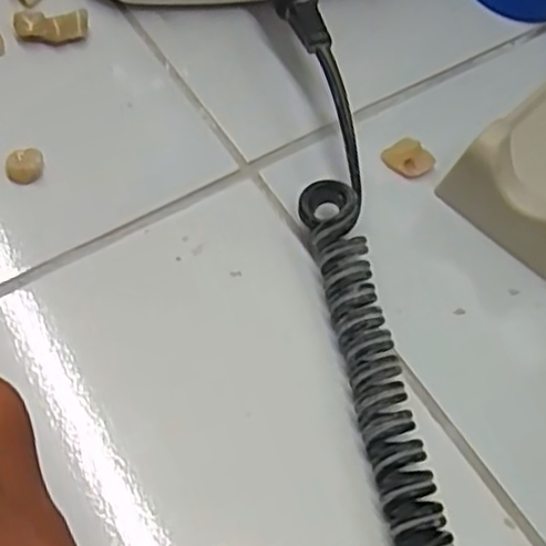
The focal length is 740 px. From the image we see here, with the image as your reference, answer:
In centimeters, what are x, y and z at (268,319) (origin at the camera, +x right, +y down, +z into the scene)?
(-0.2, 1.4, 22.9)

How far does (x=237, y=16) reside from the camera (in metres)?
0.280

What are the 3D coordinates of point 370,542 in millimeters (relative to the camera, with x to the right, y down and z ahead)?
(25, 69, 203)

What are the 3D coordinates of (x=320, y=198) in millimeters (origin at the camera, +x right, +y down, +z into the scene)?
(15, -24, 236)

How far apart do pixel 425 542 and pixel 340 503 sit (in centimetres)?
2.4

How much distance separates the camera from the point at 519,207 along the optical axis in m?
0.235

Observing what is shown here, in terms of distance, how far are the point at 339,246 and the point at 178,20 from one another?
0.117 metres

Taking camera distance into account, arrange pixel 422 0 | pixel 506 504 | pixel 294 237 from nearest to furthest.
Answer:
1. pixel 506 504
2. pixel 294 237
3. pixel 422 0

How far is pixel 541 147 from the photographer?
26.3 cm

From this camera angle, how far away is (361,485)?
0.210 metres

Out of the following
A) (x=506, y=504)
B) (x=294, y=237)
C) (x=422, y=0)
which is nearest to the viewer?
(x=506, y=504)

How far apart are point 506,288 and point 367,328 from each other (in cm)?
5.7

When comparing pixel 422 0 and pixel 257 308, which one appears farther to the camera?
pixel 422 0

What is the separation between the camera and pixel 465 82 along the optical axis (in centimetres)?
28.8

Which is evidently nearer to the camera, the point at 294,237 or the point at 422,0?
the point at 294,237

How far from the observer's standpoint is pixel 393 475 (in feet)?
0.656

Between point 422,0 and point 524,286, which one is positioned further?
point 422,0

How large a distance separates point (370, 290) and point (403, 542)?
6.7 cm

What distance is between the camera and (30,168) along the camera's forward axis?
228 millimetres

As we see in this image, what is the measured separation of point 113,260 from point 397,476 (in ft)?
0.333

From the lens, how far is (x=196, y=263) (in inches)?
9.12

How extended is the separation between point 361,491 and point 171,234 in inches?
3.65

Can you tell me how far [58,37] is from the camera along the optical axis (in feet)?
0.836
